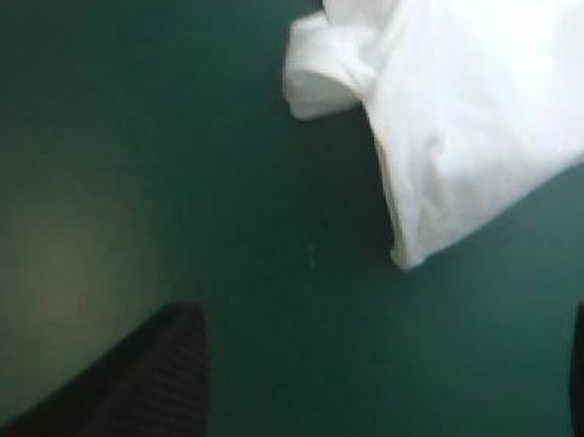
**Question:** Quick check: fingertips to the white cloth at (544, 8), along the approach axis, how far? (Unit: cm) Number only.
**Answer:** 14.1

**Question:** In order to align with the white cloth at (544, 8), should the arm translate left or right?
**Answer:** right

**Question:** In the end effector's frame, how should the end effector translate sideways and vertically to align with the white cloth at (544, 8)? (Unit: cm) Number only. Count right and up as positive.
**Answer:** [5.1, 3.5]

